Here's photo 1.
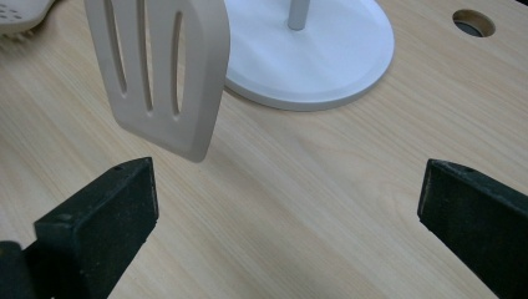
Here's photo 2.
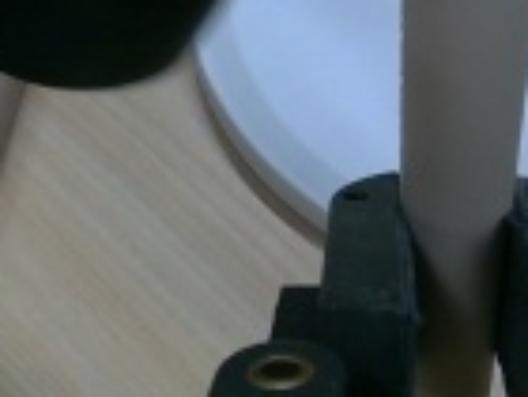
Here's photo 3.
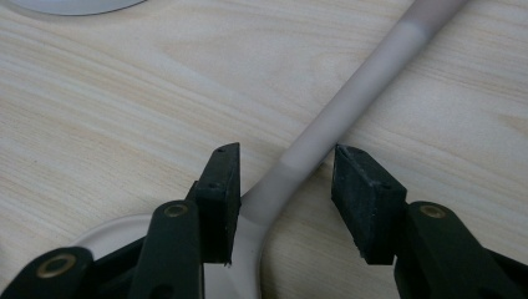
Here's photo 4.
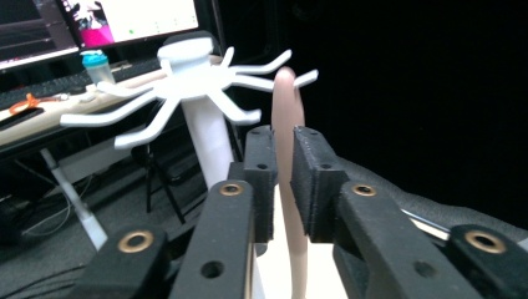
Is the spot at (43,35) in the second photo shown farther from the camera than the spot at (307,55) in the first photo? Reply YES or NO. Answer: NO.
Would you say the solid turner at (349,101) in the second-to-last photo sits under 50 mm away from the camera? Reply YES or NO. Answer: NO.
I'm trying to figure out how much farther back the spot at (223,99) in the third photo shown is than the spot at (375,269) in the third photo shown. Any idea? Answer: Approximately 21 mm.
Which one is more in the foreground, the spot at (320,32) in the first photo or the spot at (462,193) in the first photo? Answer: The spot at (462,193) in the first photo.
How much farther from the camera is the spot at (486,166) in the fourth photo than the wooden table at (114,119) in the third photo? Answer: 892 mm.
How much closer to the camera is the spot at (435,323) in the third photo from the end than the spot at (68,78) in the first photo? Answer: 150 mm.
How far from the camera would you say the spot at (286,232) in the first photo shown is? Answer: Approximately 198 mm.
